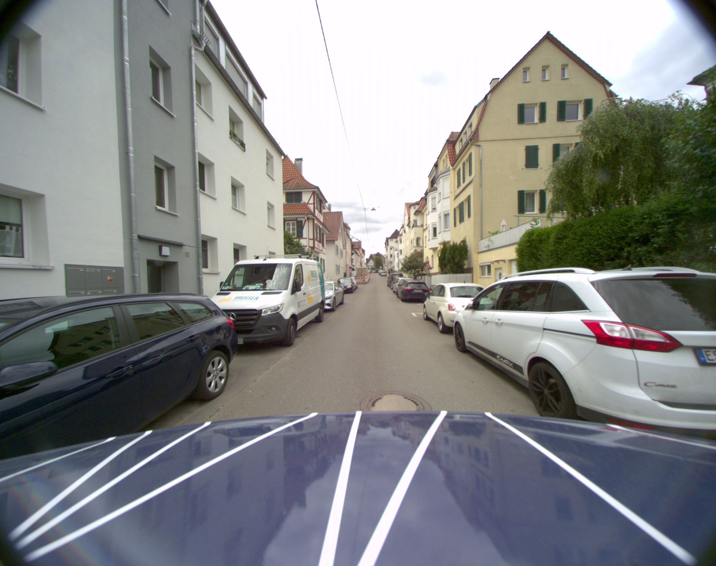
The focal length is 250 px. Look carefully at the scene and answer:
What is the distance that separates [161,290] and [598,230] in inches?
505

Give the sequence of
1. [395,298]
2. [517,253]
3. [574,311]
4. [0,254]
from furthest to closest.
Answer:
[395,298] → [517,253] → [0,254] → [574,311]

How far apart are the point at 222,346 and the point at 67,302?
11.6 feet

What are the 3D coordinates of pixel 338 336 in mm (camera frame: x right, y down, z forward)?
(-624, 1525, 7556)

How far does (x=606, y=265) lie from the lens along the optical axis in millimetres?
7435

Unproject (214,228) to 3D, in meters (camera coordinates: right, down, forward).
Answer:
(-5.16, -2.02, 8.94)

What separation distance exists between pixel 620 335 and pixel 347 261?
50.5 metres

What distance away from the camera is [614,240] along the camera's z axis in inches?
272

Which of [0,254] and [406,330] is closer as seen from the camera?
[0,254]

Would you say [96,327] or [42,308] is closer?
[96,327]

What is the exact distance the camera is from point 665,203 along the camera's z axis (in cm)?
605

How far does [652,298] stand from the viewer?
7.38ft

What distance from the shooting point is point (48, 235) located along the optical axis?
4432 mm

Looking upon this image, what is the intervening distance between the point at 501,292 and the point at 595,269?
610cm

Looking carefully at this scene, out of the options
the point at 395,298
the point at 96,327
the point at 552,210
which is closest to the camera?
the point at 96,327

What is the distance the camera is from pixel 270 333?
17.6 ft

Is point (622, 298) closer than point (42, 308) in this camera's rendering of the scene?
Yes

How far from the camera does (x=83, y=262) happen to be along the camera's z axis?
16.2ft

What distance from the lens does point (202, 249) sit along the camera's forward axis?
29.5 feet

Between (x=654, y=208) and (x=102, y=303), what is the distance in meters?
12.6

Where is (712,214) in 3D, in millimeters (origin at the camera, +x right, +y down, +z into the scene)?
(6657, -1339, 4736)

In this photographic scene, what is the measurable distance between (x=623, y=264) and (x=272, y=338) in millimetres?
9378

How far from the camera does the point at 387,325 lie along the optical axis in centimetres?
908
